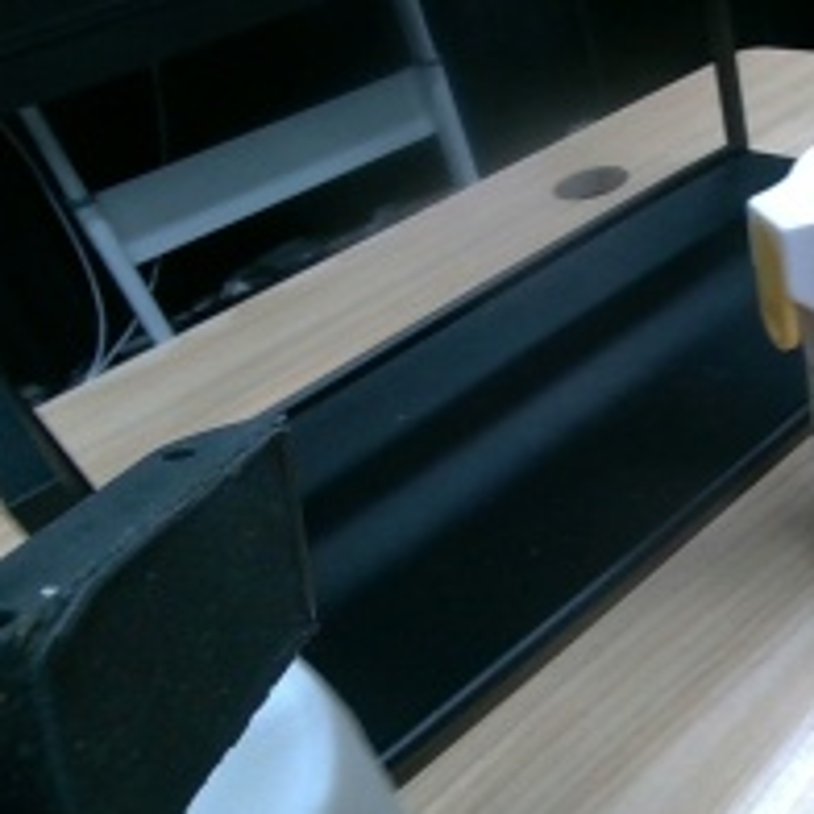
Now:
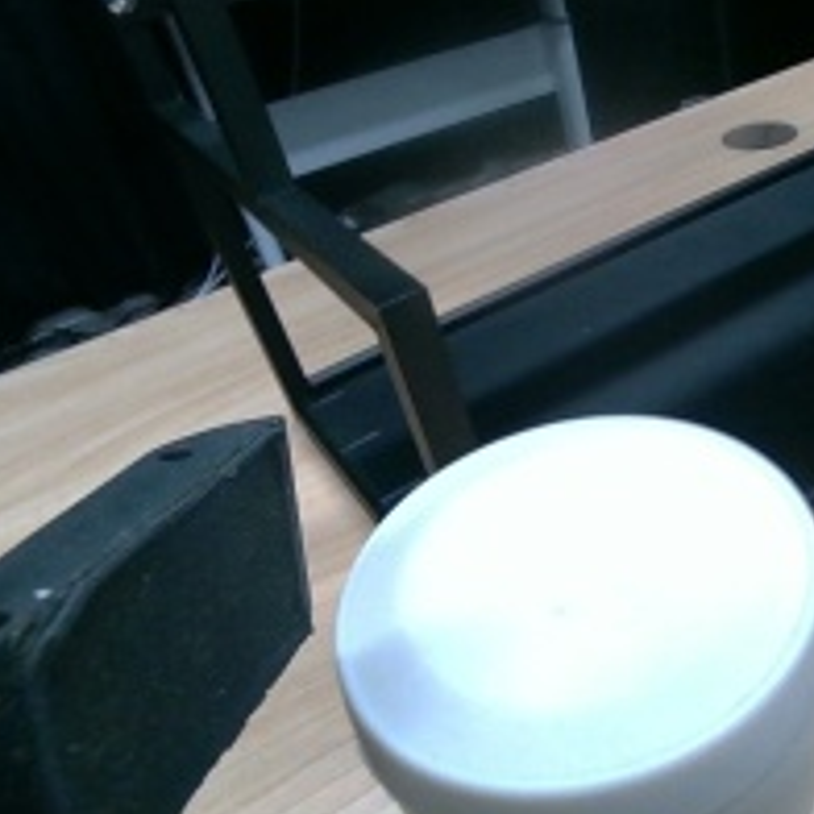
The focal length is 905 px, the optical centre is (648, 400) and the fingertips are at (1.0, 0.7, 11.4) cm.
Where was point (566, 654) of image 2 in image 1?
out of view
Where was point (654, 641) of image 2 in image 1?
out of view
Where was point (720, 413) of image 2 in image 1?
[532, 491]
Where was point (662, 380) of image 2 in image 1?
[480, 460]
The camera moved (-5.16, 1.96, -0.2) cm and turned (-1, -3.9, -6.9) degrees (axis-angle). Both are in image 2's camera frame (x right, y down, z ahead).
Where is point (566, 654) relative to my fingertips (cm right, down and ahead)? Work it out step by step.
Same point in image 1: out of view, so can't triangulate
Estimated depth: about 9.4 cm
Right of the camera = (x - centre x) * depth / focal length = (566 - 648) * 9.4 / 905 = -0.9 cm
Down from the camera = (y - centre y) * depth / focal length = (654 - 400) * 9.4 / 905 = 2.6 cm
Offset = (right, down, depth) - fingertips = (-0.9, 2.6, 9.4) - (1.0, 0.7, 11.4) = (-1.9, 1.9, -2.0) cm
If I closed now, would that point be between the fingertips? maybe
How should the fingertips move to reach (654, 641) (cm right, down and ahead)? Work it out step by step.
Same point in image 1: out of view, so can't triangulate
Estimated depth: about 9.4 cm
Right of the camera = (x - centre x) * depth / focal length = (654 - 648) * 9.4 / 905 = 0.1 cm
Down from the camera = (y - centre y) * depth / focal length = (641 - 400) * 9.4 / 905 = 2.5 cm
Offset = (right, down, depth) - fingertips = (0.1, 2.5, 9.4) - (1.0, 0.7, 11.4) = (-0.9, 1.8, -2.0) cm
If I closed now, would that point be between the fingertips? maybe
